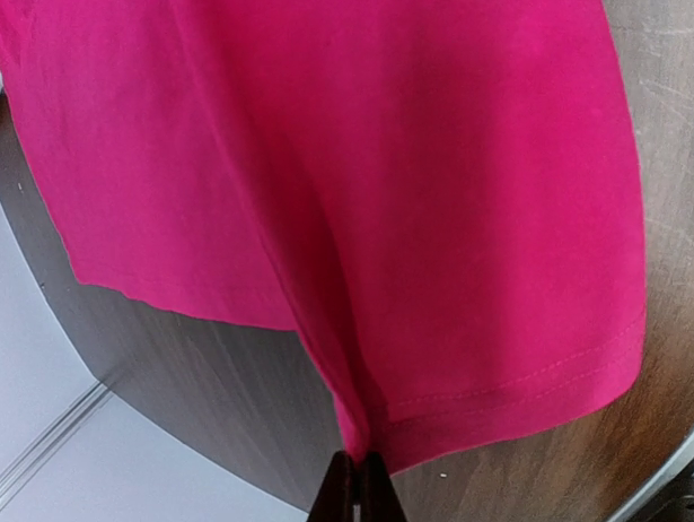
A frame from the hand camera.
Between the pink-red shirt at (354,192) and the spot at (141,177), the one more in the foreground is the pink-red shirt at (354,192).
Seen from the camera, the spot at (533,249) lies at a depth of 3.5in.
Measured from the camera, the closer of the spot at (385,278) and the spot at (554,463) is the spot at (385,278).
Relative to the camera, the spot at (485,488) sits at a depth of 6.7in.
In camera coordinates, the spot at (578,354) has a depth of 3.8in.
